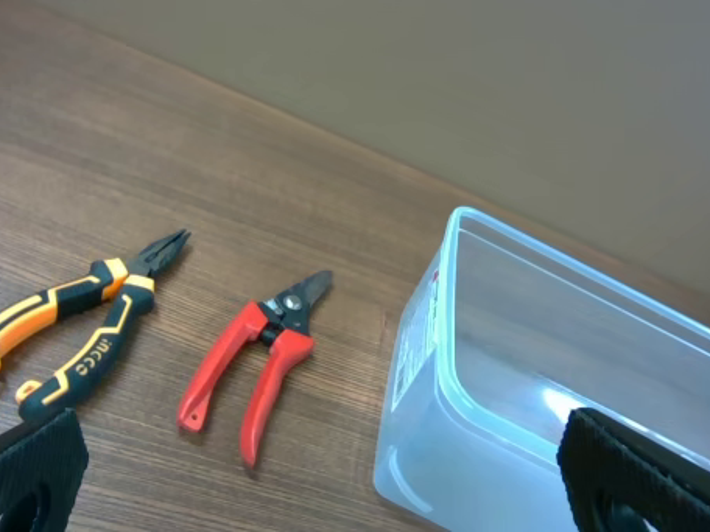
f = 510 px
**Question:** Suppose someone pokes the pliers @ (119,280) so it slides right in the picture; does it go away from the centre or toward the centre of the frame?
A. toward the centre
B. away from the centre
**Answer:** A. toward the centre

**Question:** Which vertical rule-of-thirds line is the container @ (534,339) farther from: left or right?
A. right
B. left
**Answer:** B. left

